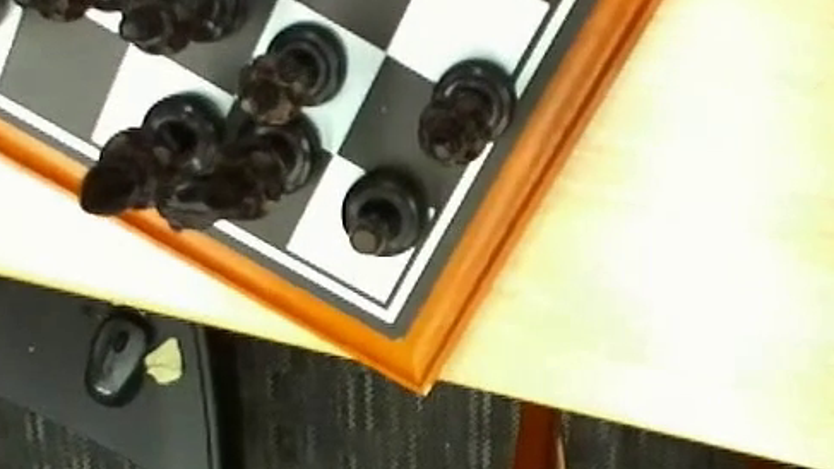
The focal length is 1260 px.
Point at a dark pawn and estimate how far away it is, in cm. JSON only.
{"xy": [468, 115], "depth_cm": 40.1}
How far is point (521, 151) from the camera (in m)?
0.423
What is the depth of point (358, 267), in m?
0.446
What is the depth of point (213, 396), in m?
1.521
